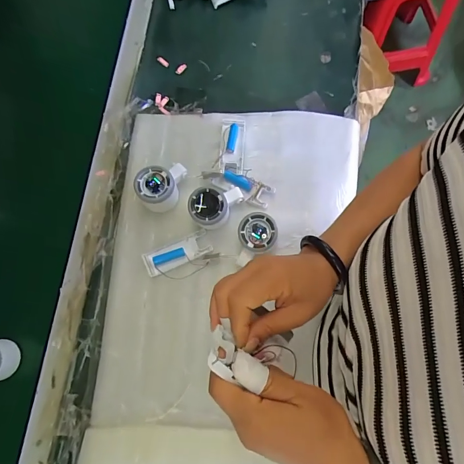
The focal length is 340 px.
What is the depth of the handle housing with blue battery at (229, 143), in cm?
57.4
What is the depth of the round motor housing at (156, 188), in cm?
54.0
